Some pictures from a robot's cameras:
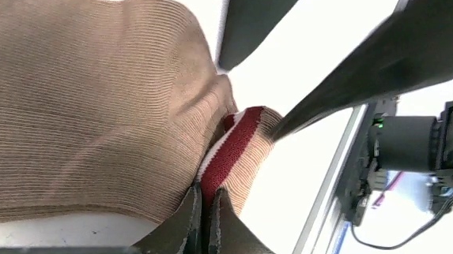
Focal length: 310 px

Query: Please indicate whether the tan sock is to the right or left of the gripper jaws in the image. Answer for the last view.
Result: left
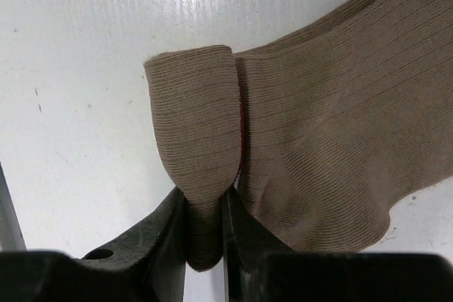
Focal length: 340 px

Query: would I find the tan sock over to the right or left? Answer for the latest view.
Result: right
